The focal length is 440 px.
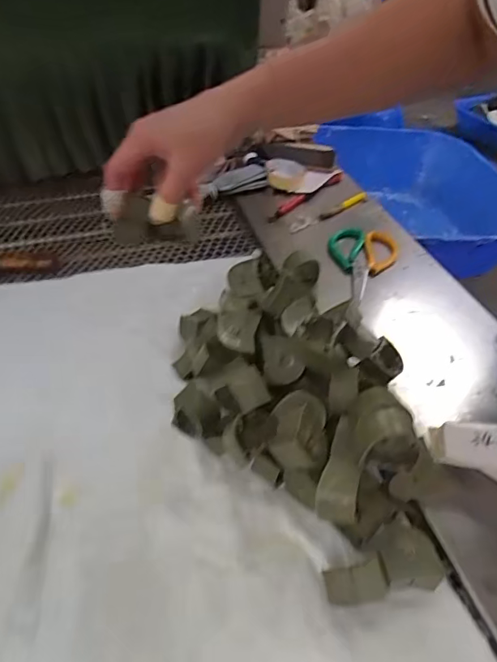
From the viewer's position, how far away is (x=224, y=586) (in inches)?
14.40

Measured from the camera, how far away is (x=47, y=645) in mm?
331

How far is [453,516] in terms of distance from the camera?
399mm

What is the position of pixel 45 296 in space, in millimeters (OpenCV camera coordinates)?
(-269, -45, 586)

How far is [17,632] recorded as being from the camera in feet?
1.109

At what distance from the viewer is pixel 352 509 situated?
1.106 ft

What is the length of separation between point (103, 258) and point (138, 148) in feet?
1.147

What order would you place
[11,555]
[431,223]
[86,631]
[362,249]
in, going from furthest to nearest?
[431,223]
[362,249]
[11,555]
[86,631]

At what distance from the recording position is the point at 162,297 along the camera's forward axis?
2.068ft

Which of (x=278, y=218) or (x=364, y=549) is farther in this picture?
(x=278, y=218)

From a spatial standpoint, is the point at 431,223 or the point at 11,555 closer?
the point at 11,555

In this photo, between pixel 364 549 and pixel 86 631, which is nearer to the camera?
pixel 86 631

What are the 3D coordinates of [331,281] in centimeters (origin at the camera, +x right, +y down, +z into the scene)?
(12.6, -7.5, 67.2)

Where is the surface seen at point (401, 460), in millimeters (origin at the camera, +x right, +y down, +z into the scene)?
(119, 101, 346)

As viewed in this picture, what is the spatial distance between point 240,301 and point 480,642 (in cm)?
41.6

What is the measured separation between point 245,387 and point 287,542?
0.142 metres

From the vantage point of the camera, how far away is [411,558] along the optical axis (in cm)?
36.3

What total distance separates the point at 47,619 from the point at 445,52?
53.4 centimetres

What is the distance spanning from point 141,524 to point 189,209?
0.291 meters

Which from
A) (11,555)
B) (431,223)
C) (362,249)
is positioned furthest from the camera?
(431,223)

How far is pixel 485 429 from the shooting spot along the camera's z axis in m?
0.415

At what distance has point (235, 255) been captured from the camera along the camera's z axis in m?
0.697

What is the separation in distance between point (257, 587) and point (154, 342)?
0.971 feet
